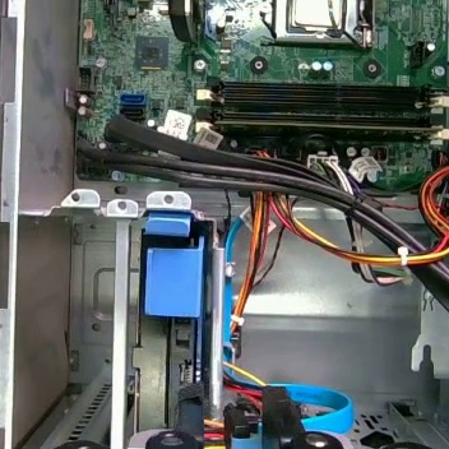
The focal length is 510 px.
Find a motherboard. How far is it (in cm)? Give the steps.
Position in the image: (271, 23)
Endpoints: (81, 40), (447, 43)
Size in pixels = √((447 - 81)² + (43 - 40)²) = 366 px
Physical size ≈ 24.4 cm
Distance = focal length × physical size / size in pixels = 510 × 24.4 / 366 = 34.0 cm
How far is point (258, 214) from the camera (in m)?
0.278
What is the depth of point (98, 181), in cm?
34.5
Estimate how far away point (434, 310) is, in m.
0.288
